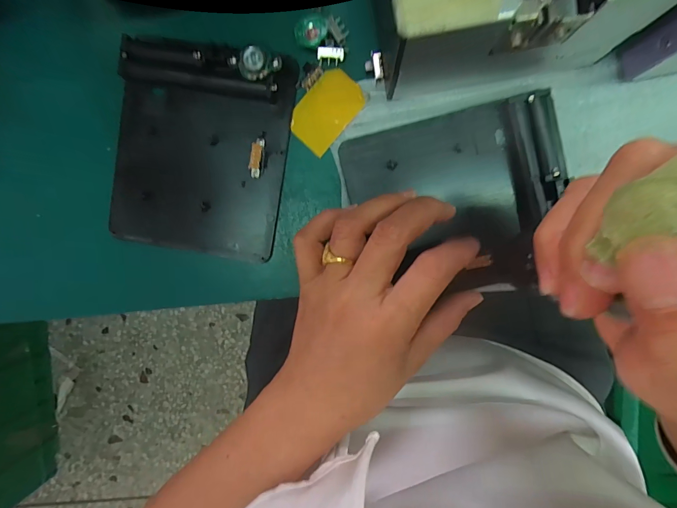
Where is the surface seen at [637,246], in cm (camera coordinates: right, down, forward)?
(7.3, -0.2, 9.0)

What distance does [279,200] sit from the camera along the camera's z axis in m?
0.239

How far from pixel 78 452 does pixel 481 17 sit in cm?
139.1

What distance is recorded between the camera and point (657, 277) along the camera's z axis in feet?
0.283

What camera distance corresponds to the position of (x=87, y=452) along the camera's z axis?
3.490 feet

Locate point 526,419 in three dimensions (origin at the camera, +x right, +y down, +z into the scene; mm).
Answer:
(126, 111, 244)

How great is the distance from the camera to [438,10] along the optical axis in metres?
0.152

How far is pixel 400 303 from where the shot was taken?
183 millimetres

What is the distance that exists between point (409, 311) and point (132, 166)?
0.197 meters

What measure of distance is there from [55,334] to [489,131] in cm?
121.1

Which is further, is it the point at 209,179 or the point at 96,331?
the point at 96,331

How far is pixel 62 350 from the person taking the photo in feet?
3.318

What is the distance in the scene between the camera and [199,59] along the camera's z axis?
221 mm

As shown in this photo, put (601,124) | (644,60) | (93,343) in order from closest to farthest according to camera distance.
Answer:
(644,60)
(601,124)
(93,343)

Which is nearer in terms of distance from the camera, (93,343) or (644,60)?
(644,60)

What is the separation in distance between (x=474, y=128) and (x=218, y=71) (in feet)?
0.531

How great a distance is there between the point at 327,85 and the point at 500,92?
0.106m

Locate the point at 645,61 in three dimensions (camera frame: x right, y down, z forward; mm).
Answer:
(170, -106, 202)

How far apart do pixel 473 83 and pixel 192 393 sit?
42.52 inches

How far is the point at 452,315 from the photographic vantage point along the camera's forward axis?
225mm

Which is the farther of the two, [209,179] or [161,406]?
[161,406]

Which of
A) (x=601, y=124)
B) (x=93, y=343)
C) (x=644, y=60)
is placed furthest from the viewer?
(x=93, y=343)

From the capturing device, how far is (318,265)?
0.708ft
